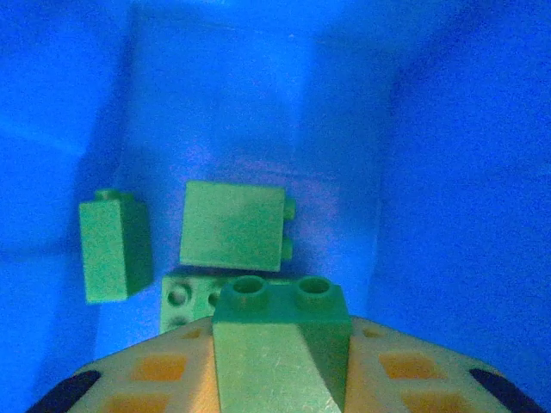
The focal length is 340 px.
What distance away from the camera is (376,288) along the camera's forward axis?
0.511 feet

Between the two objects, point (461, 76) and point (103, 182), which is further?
point (103, 182)

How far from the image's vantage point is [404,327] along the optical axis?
0.130m

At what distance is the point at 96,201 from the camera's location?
12.7cm

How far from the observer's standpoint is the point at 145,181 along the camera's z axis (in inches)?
6.25

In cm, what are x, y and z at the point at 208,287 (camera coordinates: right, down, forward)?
(-2.8, 3.2, 13.9)

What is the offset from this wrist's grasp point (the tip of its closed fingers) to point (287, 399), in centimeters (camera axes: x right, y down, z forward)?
(0.1, 1.1, -1.3)

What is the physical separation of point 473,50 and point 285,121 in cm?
8.1

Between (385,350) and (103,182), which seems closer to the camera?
(385,350)

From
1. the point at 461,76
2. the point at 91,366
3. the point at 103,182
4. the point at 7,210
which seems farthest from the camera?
the point at 103,182

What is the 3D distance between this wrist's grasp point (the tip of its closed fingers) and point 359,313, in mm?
80

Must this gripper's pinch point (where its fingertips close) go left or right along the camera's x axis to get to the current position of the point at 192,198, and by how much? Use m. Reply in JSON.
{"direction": "left", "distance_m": 0.034}

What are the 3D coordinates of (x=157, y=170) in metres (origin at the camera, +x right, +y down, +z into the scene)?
(-0.056, -0.019, 0.159)

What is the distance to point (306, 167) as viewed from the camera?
16.3 cm

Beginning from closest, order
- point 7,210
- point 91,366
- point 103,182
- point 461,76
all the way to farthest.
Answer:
point 91,366
point 7,210
point 461,76
point 103,182

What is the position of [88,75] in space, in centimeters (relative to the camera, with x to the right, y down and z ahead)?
(-7.1, -5.1, 12.6)

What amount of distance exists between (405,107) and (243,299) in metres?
0.122

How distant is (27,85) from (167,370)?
0.089 meters

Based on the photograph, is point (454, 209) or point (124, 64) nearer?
point (454, 209)

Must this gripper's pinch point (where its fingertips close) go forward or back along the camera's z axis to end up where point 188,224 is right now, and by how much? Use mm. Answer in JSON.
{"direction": "forward", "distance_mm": 35}

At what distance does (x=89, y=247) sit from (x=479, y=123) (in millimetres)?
141

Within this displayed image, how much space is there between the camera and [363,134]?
0.542 feet

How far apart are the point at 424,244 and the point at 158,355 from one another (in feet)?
0.321

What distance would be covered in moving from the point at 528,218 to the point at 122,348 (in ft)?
0.538

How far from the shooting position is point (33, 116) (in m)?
0.100

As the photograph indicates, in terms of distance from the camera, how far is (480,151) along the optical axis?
0.332ft

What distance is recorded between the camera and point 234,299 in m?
0.079
